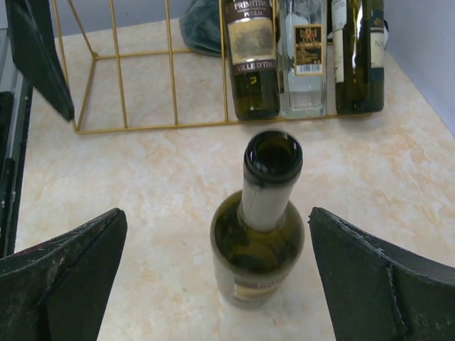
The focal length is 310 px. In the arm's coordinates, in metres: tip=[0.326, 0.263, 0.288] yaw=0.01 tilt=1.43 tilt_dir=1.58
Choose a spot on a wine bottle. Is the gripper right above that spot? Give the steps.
Wine bottle: pixel (256, 223)
Going straight down, the gripper lands at: (216, 307)
Offset right in the image ≈ 0.024 m
Offset up in the image ≈ 0.015 m
Image right, in the arm's axes = (cos(yaw), sin(yaw)) = (cos(0.01), sin(0.01)) = (1.000, 0.010)
Image up, in the arm's axes = (-sin(yaw), cos(yaw)) = (-0.010, 1.000)
Move = offset right · image right + offset up · image up = 0.024 · (1.000, 0.010) + 0.015 · (-0.010, 1.000) = (0.024, 0.015) m
New position = tip + move = (0.326, 0.263) + (0.024, 0.015) = (0.350, 0.278) m
Length of the move = √(0.024² + 0.015²) = 0.028 m
Lined up (within 0.02 m)? 0.028 ≥ 0.02, so no
